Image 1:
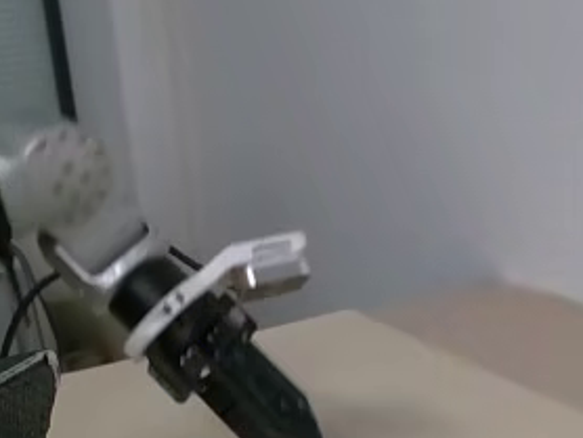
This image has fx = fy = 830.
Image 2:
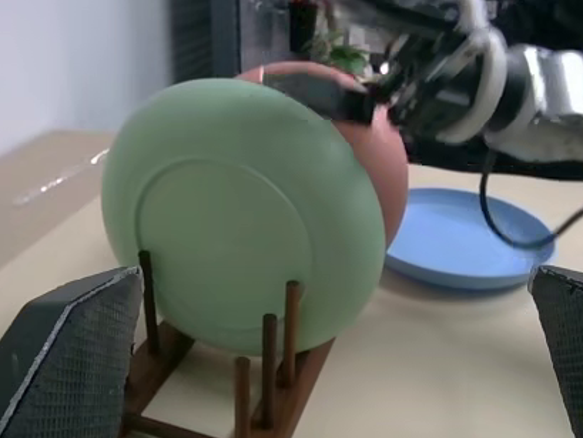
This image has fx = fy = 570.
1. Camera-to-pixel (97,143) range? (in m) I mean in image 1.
0.473
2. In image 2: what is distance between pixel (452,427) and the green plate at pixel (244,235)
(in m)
0.176
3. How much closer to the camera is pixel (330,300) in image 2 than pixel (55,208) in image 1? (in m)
0.127
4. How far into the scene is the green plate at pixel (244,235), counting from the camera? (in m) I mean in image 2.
0.318
